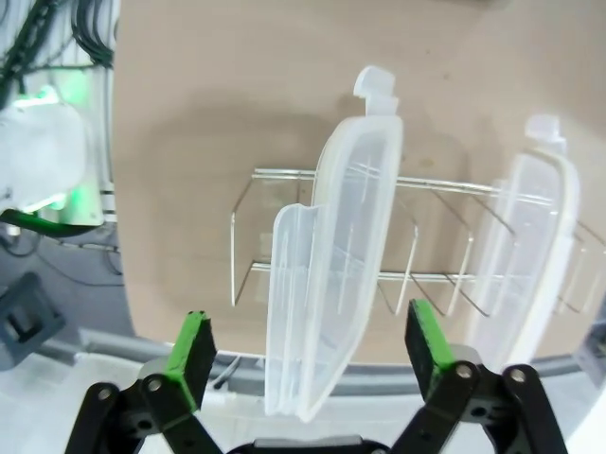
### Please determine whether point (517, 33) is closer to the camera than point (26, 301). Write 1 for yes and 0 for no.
1

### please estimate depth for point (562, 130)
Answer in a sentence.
The depth is 10.3 inches.

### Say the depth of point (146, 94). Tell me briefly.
10.4 inches or so.

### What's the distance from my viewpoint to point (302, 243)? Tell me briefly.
About 5.5 inches from the camera.

